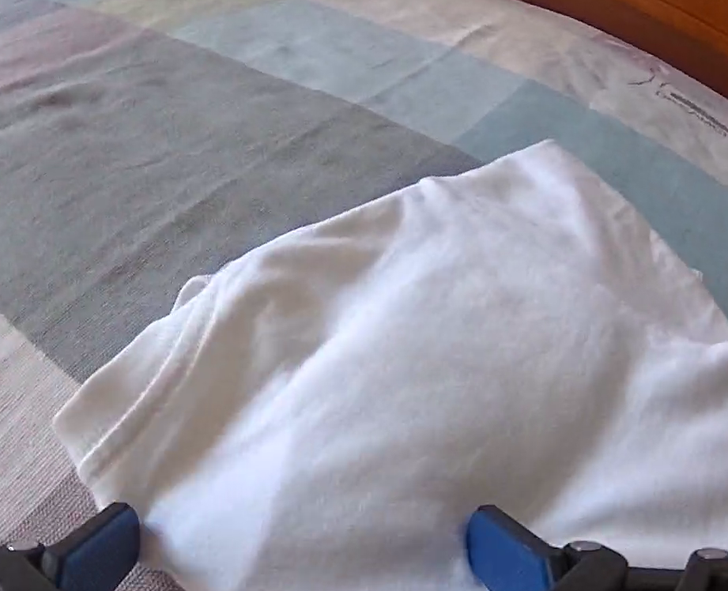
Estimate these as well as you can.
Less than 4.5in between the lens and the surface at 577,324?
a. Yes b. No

b

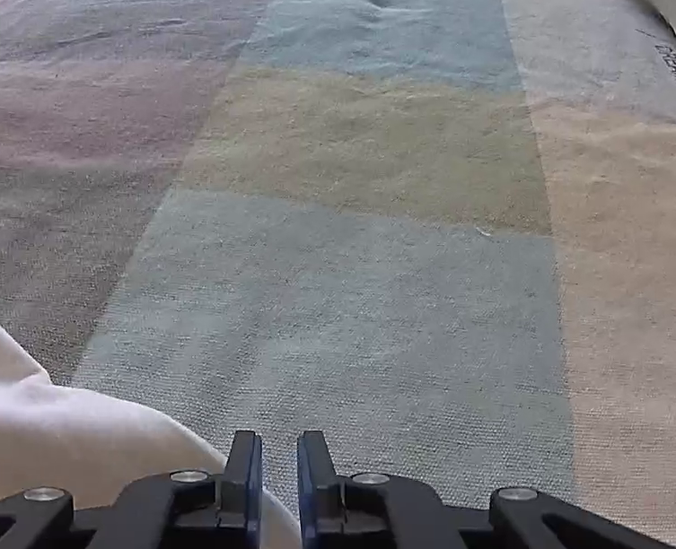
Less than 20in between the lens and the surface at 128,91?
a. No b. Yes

b

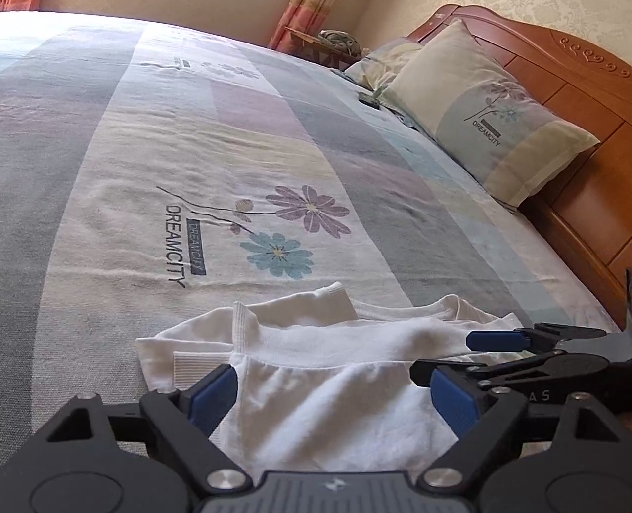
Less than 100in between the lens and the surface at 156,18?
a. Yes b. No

a

